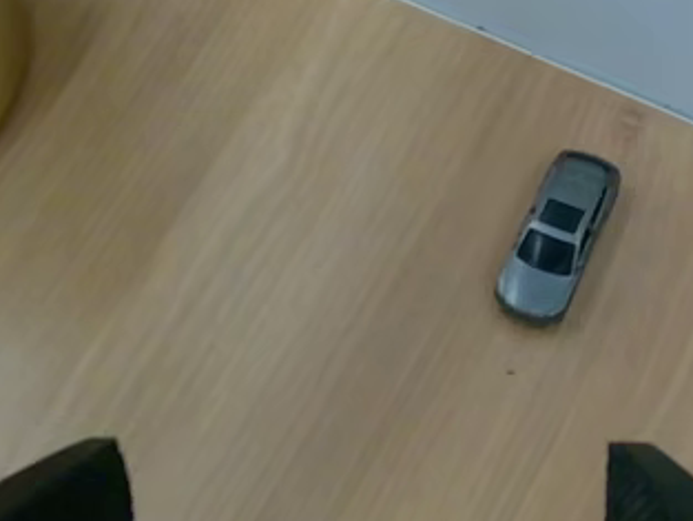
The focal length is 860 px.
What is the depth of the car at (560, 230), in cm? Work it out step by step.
Real size ≈ 6.4 cm
Edges: (521, 319), (593, 157)
Size in pixels = √((593 − 521)² + (319 − 157)²) = 177 px
Depth = focal length × real size / size in pixels = 860 × 6.4 / 177 = 31.1 cm
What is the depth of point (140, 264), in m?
0.322
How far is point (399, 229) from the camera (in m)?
0.324
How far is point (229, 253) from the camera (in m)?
0.323
